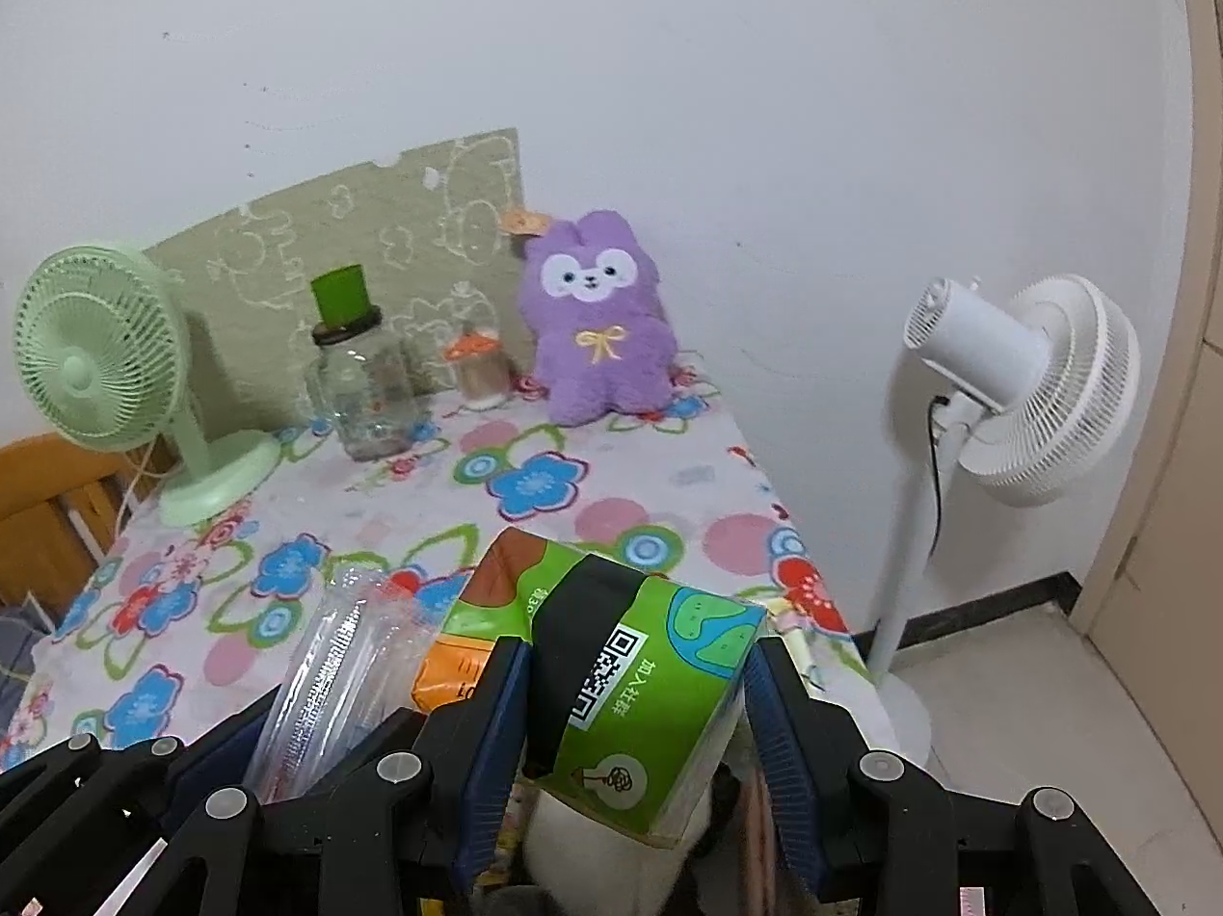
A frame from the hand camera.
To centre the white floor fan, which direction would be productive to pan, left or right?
right
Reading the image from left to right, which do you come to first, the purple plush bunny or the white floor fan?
the purple plush bunny
